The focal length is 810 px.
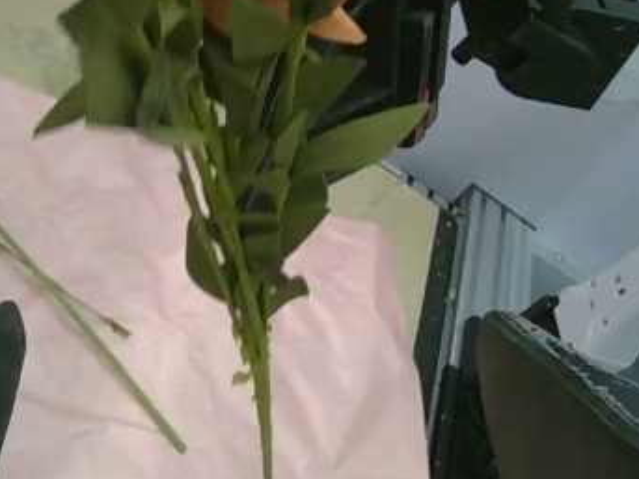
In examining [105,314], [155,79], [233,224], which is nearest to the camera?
[155,79]

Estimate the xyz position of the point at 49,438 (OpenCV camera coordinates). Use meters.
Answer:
(-0.180, 0.132, 0.534)

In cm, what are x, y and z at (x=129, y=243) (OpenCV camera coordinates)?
(-15.6, 0.2, 65.5)

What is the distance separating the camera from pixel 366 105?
0.939 ft

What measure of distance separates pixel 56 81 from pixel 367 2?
0.511 meters

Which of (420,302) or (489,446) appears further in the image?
(420,302)

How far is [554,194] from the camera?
956 millimetres

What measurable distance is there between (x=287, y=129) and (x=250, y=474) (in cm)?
43.0

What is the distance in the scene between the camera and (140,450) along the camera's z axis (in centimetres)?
56.6

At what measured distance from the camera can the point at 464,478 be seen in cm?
70.3

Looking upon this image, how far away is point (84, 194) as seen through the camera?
2.152 ft

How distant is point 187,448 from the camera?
58.7 centimetres

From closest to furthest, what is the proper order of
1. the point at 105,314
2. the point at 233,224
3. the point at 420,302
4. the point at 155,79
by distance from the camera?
the point at 155,79, the point at 233,224, the point at 105,314, the point at 420,302

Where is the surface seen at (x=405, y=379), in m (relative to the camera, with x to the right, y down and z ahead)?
(0.076, 0.124, 0.732)

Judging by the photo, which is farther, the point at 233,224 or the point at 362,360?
the point at 362,360

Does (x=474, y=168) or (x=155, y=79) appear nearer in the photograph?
(x=155, y=79)

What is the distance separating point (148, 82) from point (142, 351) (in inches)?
18.30

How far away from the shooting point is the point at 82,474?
535 mm

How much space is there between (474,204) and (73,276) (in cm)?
51.6

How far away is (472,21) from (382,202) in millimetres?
515

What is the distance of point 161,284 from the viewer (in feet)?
2.133

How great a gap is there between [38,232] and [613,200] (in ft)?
2.122

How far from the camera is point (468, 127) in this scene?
0.923 m
